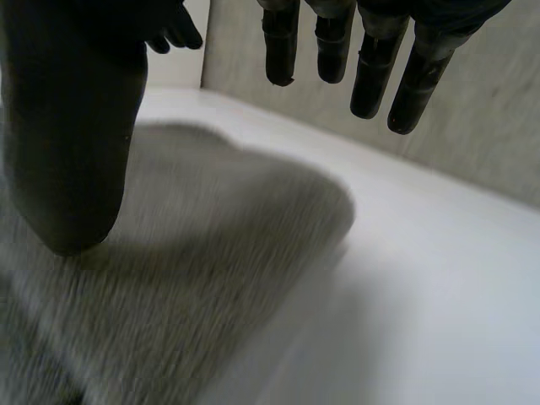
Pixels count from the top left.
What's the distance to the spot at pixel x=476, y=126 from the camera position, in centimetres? 54.3 centimetres.
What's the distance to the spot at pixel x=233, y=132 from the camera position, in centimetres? 61.0 centimetres.
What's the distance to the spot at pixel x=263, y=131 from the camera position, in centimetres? 65.0 centimetres.
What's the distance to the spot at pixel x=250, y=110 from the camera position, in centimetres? 76.8 centimetres.
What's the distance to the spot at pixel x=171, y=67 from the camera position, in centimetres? 81.2 centimetres.
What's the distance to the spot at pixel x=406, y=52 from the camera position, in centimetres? 58.4 centimetres.
